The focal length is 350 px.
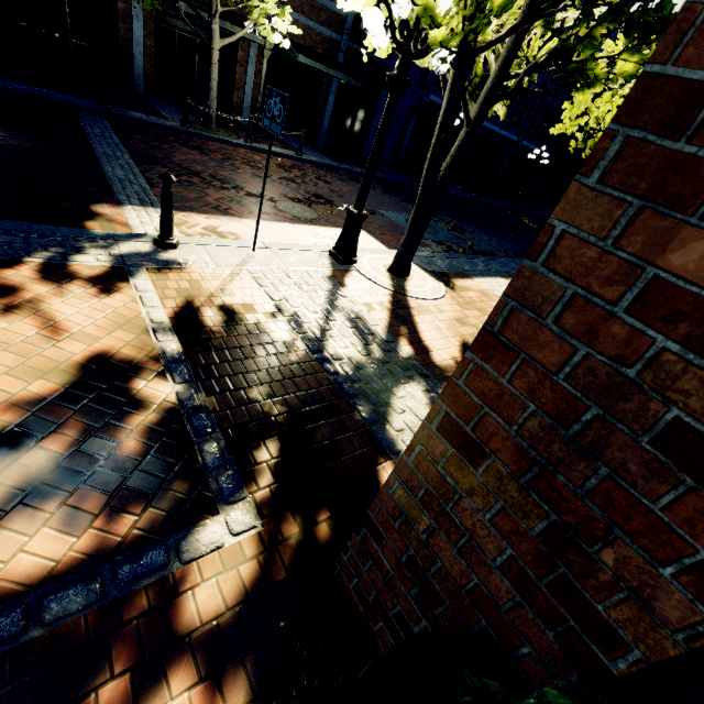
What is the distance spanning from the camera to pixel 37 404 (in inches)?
91.6

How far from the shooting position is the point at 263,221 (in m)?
6.78

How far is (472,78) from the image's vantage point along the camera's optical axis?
5.21 meters

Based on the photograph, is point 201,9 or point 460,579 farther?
point 201,9

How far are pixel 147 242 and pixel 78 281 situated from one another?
3.95 feet

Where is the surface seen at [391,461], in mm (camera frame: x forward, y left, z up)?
(2887, -320, -898)

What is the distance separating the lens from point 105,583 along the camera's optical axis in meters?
1.70

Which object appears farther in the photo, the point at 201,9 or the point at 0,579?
the point at 201,9

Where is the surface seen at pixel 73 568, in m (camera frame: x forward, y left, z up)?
(1.73, 1.37, -1.06)

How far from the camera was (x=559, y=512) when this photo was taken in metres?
0.98

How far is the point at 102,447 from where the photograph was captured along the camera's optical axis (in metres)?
2.24

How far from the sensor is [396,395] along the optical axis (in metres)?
3.56

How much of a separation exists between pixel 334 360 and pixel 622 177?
10.1 ft

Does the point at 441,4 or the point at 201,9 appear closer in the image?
the point at 441,4

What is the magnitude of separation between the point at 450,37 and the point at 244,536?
196 inches

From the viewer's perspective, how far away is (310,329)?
13.2 ft

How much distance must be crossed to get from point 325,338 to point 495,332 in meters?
3.02

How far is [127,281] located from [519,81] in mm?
5245

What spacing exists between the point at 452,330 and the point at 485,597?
4.34 metres

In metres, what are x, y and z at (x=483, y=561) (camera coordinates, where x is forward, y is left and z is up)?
(1.20, -0.45, -0.71)

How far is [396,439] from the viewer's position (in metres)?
3.07

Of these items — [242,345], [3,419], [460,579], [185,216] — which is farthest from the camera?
[185,216]

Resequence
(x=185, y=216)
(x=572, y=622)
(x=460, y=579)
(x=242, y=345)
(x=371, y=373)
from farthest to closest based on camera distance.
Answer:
1. (x=185, y=216)
2. (x=371, y=373)
3. (x=242, y=345)
4. (x=460, y=579)
5. (x=572, y=622)
